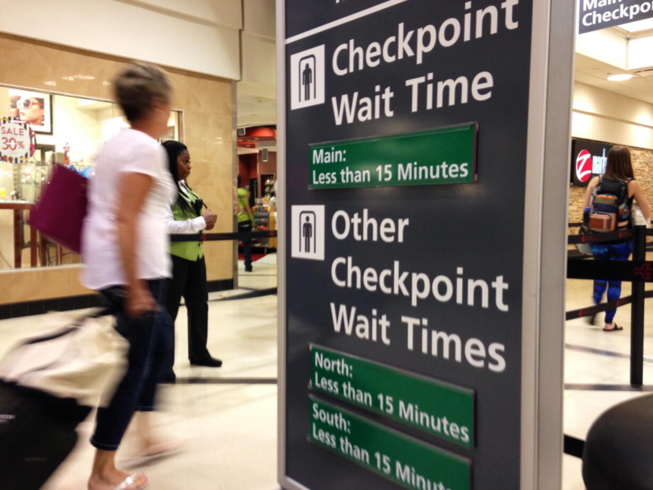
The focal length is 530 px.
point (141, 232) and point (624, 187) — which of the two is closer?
point (141, 232)

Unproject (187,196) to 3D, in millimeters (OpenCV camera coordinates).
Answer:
(-856, -300, 3273)

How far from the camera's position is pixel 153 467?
2277 mm

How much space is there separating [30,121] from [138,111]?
4.89 metres

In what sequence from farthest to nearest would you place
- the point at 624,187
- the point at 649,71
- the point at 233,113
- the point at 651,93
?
1. the point at 651,93
2. the point at 649,71
3. the point at 233,113
4. the point at 624,187

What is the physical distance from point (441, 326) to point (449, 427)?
26cm

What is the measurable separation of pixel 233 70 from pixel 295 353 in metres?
6.78

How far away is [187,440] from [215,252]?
17.9 feet

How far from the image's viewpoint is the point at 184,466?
89.6 inches

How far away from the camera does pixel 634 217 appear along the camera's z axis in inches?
191

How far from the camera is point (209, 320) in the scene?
541 centimetres

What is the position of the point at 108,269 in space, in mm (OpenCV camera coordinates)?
(-753, 85, 1831)

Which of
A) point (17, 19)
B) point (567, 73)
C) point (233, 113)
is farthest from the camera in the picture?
point (233, 113)

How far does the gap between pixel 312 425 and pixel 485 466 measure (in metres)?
0.66

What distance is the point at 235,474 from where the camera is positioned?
221cm

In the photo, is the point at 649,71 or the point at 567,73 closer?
the point at 567,73

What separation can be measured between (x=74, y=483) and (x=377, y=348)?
57.1 inches

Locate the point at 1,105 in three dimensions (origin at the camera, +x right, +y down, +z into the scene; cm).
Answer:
(-351, -151, 574)

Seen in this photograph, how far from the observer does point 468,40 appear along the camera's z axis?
4.27 ft

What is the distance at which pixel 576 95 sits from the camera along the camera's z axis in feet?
35.3

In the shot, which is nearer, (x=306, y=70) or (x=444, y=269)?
(x=444, y=269)

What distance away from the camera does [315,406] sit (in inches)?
70.1

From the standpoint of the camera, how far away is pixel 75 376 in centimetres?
159
